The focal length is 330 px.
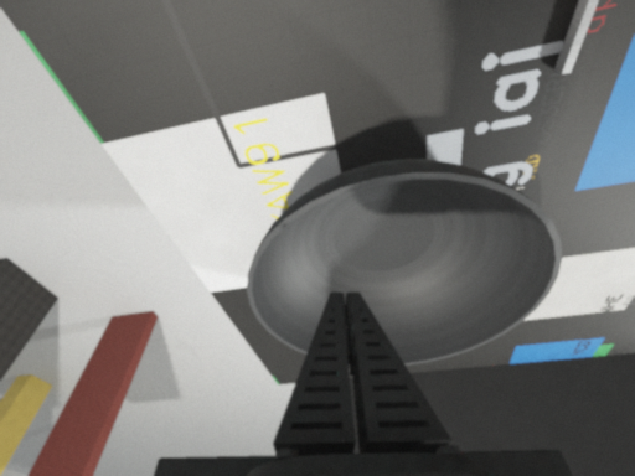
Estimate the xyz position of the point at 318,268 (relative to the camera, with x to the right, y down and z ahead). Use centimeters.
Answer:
(0.0, 2.3, 24.6)

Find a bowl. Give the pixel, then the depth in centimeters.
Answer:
(408, 257), 24.5 centimeters

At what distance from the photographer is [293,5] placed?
14.2cm

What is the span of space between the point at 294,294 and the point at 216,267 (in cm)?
6.8

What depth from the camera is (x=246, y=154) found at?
0.628ft

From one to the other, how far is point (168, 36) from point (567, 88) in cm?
19.4

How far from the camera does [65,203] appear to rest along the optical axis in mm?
1130

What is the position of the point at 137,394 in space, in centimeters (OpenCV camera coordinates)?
(-124.3, 108.1, 227.5)

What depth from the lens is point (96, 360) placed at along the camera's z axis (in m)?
1.431

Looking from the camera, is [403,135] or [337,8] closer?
[337,8]

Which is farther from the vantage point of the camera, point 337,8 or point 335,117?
point 335,117

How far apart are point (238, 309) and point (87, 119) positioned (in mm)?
185

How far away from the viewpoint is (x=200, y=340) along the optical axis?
176.0cm

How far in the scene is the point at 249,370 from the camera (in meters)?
2.001

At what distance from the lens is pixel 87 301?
1.524m

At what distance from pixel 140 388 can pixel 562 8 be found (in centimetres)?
266.6

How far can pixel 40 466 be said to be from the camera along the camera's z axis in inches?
45.32

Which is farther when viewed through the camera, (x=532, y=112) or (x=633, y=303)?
(x=633, y=303)
